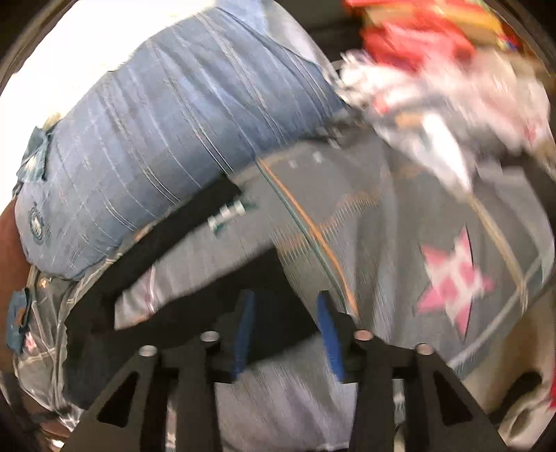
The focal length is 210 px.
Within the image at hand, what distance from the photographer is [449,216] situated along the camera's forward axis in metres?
0.181

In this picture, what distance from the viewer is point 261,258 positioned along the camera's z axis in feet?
0.758

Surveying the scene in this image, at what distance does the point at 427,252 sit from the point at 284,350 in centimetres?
16.0

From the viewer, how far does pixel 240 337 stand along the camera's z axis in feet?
0.266

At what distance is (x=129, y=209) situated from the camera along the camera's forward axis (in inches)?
17.45

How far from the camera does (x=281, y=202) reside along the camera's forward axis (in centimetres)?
27.7

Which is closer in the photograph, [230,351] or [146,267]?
[230,351]

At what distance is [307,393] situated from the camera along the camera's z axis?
0.141m

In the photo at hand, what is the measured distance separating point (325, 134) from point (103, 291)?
20.21 inches

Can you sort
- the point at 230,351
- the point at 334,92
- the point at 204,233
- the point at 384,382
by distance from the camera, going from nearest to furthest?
the point at 384,382 → the point at 230,351 → the point at 204,233 → the point at 334,92

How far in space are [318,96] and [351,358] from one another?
0.517m

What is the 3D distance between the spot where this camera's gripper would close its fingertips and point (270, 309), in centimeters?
7.0

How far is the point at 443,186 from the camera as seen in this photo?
20.1cm

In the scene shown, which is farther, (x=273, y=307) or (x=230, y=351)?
(x=273, y=307)

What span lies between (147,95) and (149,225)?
1.058 ft

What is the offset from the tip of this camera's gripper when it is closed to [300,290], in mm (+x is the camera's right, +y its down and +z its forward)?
(15, 11, 65)

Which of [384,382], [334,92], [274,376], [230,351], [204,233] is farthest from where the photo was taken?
[334,92]

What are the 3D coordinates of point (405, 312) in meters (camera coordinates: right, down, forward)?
(0.102, 0.061, 0.151)

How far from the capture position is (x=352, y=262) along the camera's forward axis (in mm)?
188

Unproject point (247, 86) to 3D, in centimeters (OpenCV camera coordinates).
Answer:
(-8.0, -34.0, 38.0)

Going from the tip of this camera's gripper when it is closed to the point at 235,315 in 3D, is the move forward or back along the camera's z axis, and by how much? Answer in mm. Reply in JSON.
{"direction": "back", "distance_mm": 35}

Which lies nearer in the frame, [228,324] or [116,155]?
[228,324]

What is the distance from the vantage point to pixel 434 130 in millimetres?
207

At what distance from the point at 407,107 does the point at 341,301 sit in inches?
11.57

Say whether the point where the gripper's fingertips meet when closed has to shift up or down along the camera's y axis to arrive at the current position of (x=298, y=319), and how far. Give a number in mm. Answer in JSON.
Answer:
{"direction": "down", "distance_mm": 34}

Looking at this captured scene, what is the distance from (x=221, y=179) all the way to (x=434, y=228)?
0.343m

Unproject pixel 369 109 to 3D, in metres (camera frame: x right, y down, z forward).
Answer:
(0.154, -0.233, 0.310)
